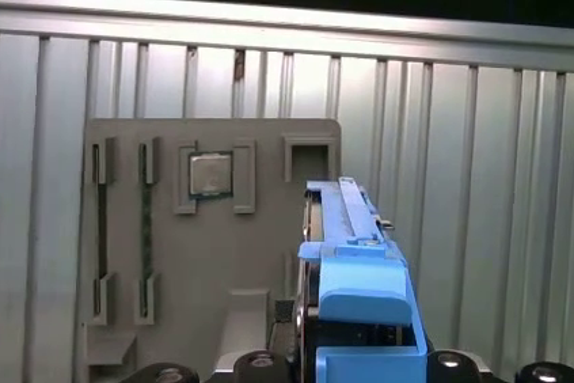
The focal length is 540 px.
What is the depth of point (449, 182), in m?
0.460
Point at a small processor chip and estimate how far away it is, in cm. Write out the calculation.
Position in the image: (208, 173)
Edge pixels: (210, 152), (210, 197)
Size in the image = 197 - 152 = 45 px
Physical size ≈ 3.6 cm
Depth = focal length * physical size / size in the image = 540 * 3.6 / 45 = 43.2 cm
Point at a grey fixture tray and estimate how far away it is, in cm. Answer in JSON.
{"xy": [141, 242], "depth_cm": 42.4}
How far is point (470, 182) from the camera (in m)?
0.462
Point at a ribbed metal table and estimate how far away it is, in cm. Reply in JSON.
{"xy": [536, 228], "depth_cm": 46.7}
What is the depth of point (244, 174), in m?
0.431
